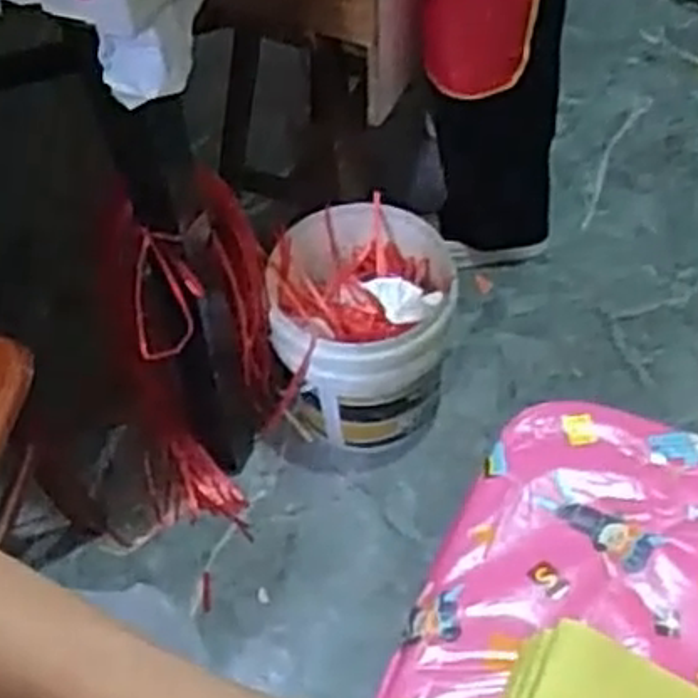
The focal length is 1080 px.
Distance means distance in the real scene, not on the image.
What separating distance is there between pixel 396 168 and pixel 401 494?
60.6 centimetres

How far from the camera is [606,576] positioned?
63.2 cm

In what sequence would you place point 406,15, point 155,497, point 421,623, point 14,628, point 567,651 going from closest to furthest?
1. point 14,628
2. point 567,651
3. point 421,623
4. point 406,15
5. point 155,497

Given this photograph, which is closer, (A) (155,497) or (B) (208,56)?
(A) (155,497)

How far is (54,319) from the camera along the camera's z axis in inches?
67.73

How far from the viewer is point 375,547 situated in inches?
57.69

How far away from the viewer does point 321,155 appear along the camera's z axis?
1.80 m

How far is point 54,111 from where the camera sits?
162.0 centimetres

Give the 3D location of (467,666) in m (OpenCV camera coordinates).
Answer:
(0.065, 0.176, 0.601)

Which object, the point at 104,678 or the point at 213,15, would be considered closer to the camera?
the point at 104,678

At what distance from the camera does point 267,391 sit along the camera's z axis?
1.47 metres

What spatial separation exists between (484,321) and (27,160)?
2.417 feet

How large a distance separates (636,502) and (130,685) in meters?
0.38

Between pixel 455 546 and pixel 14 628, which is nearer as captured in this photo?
pixel 14 628

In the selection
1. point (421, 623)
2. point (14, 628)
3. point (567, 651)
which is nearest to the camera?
point (14, 628)

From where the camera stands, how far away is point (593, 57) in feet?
6.35

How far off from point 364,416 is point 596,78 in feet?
2.79

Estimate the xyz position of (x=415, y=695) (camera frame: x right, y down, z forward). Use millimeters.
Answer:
(37, 193, 605)

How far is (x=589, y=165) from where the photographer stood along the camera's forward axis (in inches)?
70.29

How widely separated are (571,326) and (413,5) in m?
0.53

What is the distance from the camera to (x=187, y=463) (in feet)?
4.89

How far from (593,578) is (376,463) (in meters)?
0.90

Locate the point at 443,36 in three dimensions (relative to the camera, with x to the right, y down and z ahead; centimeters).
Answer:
(12.1, -39.8, 137.3)
